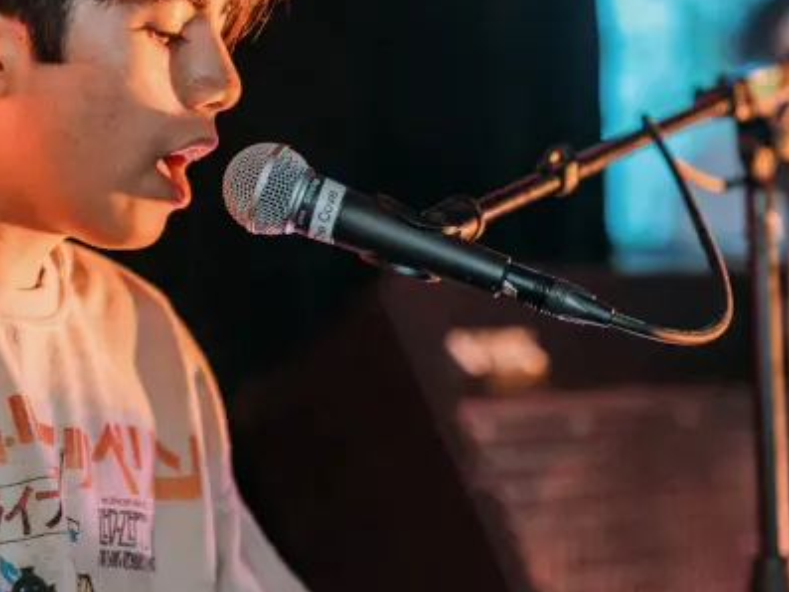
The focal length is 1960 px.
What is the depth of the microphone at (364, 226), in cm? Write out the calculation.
Edges: (242, 148), (622, 332)
True span across the line of sight ≈ 30.0 cm
Apparent span = √((622 − 242)² + (332 − 148)²) = 422 px
Distance = focal length × true span ÷ apparent span = 1960 × 30.0 ÷ 422 = 139.3 cm
